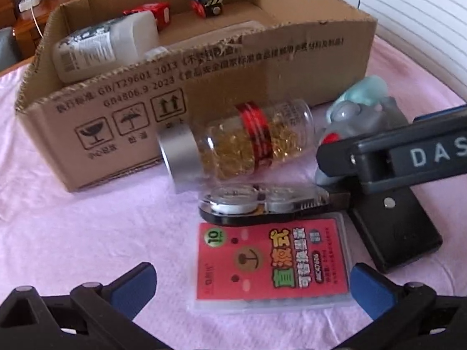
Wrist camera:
less depth (the red card pack at [297, 259] vs the brown cardboard box): The red card pack
